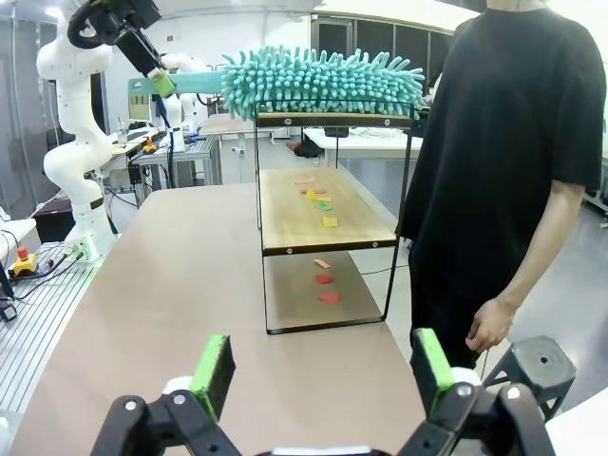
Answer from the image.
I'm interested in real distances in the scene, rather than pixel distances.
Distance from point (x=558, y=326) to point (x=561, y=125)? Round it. The distance is about 185 cm.
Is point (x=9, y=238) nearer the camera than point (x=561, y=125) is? No.
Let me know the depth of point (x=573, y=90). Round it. I'd say 35 cm.
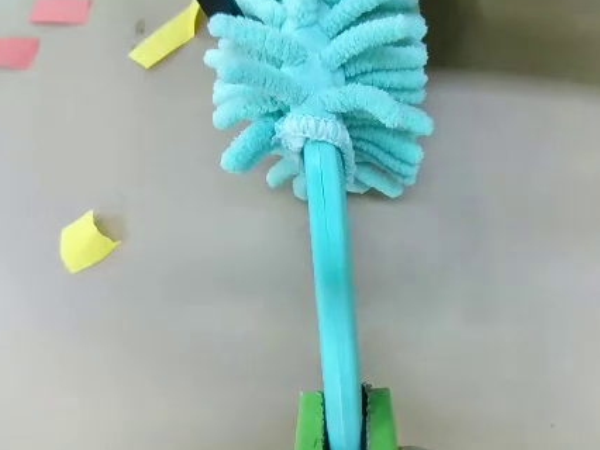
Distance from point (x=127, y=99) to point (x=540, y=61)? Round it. The distance is about 20 cm.
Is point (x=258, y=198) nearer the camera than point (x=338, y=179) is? No.
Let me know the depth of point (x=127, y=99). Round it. I'd say 25 cm.
